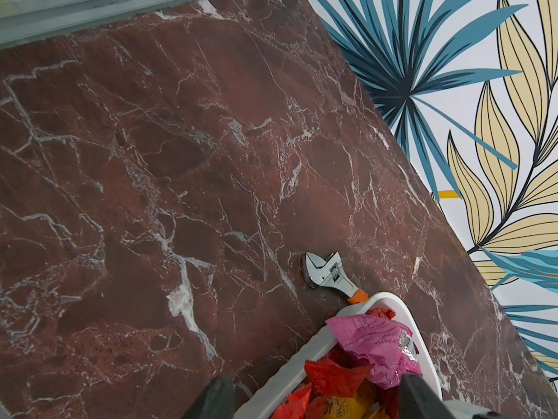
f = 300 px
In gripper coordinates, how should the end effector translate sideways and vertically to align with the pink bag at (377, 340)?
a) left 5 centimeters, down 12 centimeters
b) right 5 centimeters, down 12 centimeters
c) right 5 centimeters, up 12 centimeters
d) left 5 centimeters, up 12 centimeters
b) right 5 centimeters, down 12 centimeters
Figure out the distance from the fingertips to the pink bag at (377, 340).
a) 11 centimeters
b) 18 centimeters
b) 18 centimeters
